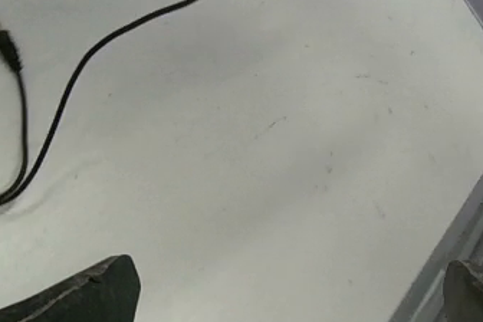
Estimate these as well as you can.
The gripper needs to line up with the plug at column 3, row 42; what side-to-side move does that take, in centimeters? left 15.2 centimeters
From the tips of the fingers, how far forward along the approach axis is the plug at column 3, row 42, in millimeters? about 164 millimeters
